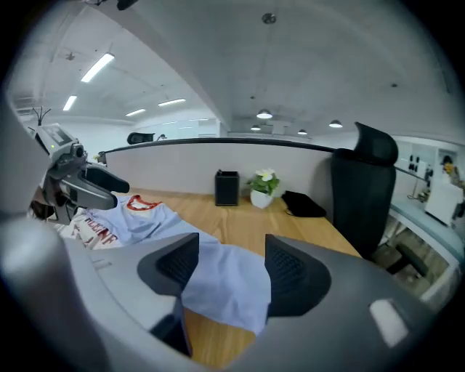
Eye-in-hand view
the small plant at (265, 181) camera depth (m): 0.338
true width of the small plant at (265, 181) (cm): 8.0
